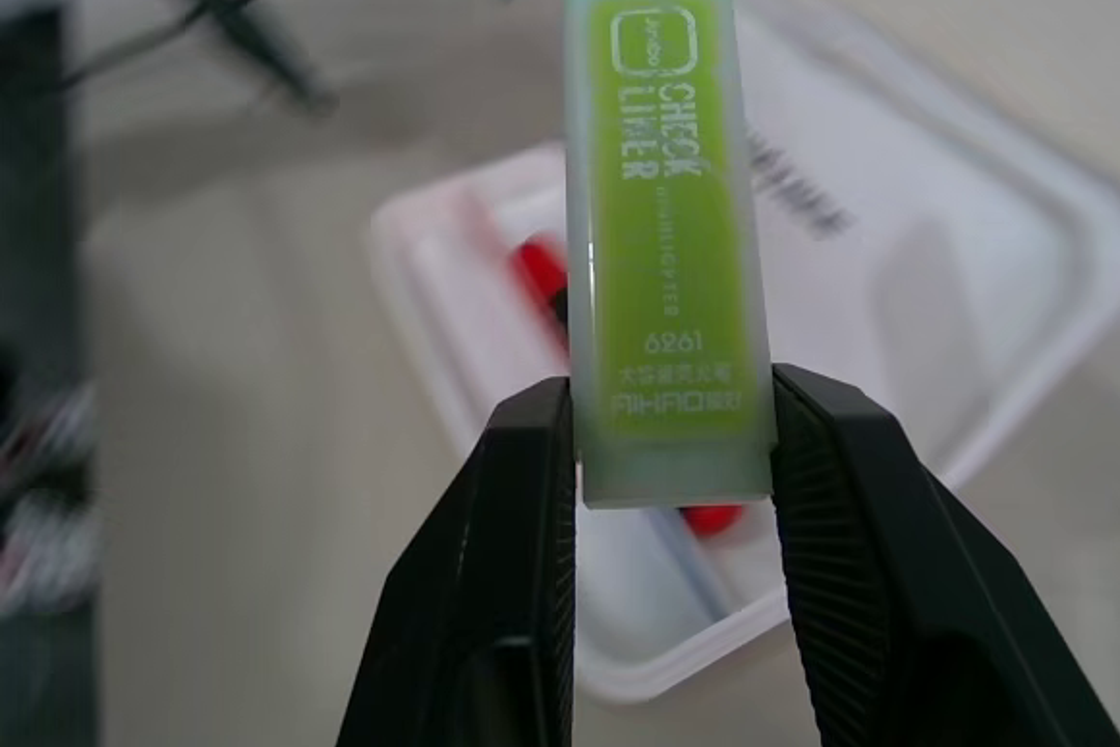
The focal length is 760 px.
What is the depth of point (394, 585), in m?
0.06
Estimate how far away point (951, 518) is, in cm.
6.5
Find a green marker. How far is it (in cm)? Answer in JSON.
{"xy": [667, 161], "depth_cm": 9.6}
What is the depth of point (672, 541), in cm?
21.0
